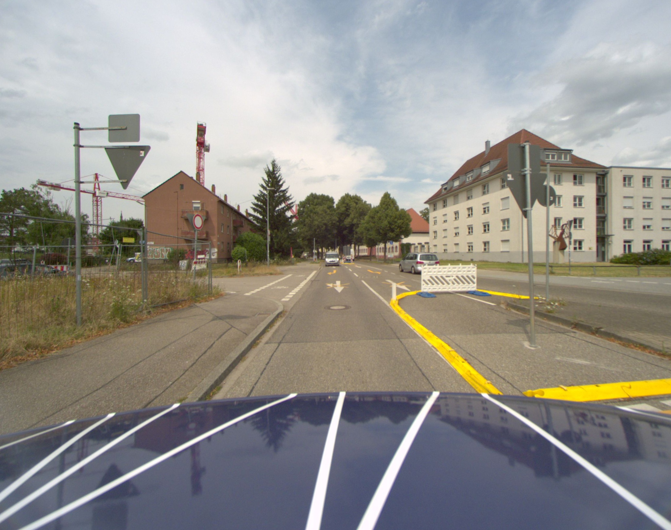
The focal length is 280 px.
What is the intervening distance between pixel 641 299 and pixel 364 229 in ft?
143

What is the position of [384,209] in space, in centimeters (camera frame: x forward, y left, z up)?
(4254, -763, 873)

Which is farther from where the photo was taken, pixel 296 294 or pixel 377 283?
pixel 377 283

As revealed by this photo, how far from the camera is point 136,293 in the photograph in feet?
21.6

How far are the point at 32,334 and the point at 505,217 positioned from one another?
40.5m

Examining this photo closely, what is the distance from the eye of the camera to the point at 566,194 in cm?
3248

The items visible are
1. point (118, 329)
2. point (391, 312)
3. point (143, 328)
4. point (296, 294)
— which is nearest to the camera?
point (118, 329)

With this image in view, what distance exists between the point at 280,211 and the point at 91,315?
4693cm

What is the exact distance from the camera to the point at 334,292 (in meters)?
12.3

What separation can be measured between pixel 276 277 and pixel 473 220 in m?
33.0

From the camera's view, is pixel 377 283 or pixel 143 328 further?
pixel 377 283

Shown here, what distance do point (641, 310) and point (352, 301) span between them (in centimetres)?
834

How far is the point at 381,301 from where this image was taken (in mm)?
9574

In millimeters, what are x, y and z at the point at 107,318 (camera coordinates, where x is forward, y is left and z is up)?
(5581, 4463, -1029)

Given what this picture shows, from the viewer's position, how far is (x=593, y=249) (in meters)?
33.3

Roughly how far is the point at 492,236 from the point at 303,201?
48.9 m

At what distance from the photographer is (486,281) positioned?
1572 cm

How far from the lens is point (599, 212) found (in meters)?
34.8

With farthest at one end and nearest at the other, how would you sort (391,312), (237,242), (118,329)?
(237,242) → (391,312) → (118,329)

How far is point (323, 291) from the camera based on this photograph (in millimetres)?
12466

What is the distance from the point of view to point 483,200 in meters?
38.5

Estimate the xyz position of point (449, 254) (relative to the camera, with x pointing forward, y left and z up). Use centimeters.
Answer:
(4799, -2012, 187)

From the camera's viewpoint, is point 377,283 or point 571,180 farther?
point 571,180
